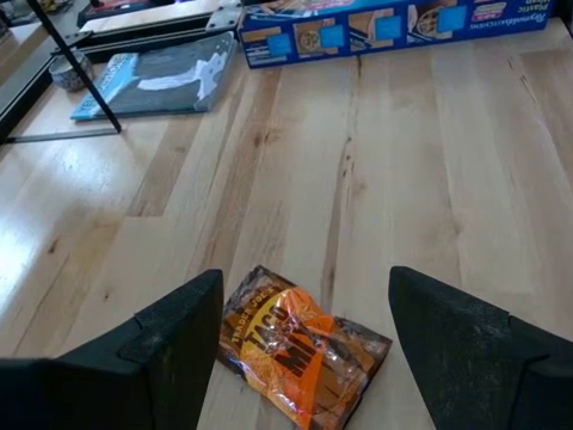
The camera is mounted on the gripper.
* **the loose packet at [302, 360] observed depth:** 25 cm
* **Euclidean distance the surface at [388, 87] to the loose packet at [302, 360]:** 32 cm
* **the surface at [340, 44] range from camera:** 48 cm
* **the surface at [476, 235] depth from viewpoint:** 30 cm
